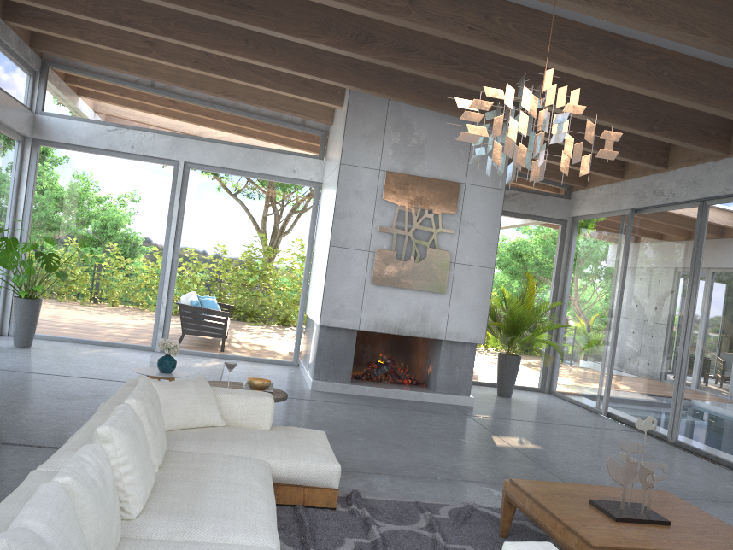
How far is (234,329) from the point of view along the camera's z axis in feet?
35.7

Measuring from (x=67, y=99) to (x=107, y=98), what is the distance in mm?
507

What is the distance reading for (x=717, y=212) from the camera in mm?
8090

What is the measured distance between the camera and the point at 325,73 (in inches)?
325

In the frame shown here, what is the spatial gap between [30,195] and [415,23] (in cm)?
664

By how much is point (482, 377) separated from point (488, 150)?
7957mm

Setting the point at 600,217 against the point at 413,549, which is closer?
the point at 413,549

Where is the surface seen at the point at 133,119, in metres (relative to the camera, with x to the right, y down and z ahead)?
(-3.21, -2.14, 10.63)

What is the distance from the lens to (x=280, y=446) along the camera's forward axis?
4545mm

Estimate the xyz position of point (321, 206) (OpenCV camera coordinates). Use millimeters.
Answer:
(-622, -956, 10611)

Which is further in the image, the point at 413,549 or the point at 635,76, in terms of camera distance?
the point at 635,76

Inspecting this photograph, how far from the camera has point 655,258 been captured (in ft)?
30.2

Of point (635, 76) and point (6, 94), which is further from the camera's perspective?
point (6, 94)

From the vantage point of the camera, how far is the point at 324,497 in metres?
4.39

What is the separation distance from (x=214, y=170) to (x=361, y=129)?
2770 millimetres

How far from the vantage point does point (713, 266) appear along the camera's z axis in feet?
26.3

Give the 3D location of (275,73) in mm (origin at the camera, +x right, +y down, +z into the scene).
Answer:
(-1095, -2427, 9258)

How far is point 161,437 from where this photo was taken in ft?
12.5

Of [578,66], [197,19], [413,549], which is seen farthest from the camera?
[197,19]

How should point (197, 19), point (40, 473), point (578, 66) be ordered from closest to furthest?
point (40, 473), point (578, 66), point (197, 19)

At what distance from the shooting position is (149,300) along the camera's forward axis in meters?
10.7

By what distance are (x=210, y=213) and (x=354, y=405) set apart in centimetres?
402

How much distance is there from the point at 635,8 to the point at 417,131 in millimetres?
4175
